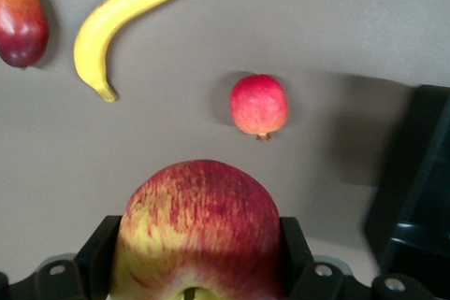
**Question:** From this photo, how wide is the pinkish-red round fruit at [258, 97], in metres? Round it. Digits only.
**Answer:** 0.07

